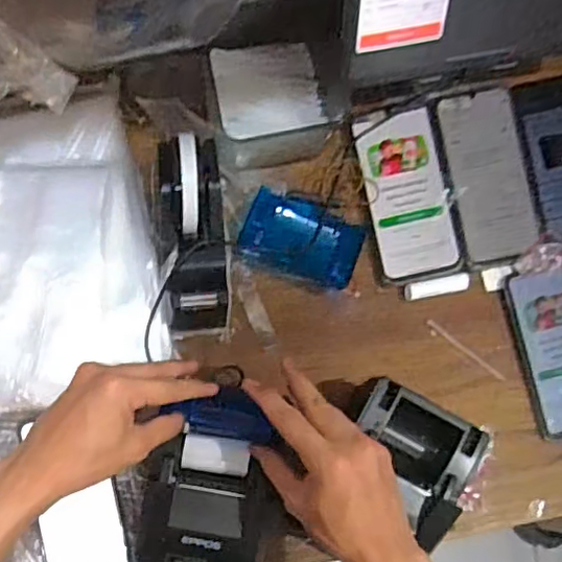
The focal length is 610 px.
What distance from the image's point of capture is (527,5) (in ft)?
2.095

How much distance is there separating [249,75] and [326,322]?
0.813ft

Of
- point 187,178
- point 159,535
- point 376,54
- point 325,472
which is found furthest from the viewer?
point 376,54

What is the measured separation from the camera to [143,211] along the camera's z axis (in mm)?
597

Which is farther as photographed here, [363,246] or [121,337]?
[363,246]

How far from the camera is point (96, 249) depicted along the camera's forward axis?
0.543m

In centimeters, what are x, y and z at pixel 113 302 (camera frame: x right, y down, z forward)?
(-15.3, 2.2, 54.3)

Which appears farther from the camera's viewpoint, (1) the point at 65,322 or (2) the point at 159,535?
(1) the point at 65,322

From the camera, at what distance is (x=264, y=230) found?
616mm

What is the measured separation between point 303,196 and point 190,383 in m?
0.246

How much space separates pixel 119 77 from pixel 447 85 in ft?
1.003

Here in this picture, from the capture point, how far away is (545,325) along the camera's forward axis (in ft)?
2.109

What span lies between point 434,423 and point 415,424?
1.6 centimetres

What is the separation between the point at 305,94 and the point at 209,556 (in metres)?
0.440

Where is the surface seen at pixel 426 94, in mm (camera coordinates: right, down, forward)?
(127, -159, 665)

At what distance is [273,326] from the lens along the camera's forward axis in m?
0.601

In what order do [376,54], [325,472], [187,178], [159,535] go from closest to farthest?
[325,472], [159,535], [187,178], [376,54]

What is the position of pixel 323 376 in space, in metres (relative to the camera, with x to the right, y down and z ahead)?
(0.038, 0.098, 0.599)

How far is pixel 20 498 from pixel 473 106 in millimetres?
562

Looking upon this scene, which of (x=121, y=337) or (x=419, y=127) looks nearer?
(x=121, y=337)

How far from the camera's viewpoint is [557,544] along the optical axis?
1.305 m

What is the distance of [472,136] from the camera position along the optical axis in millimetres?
678

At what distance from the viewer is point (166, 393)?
16.91 inches
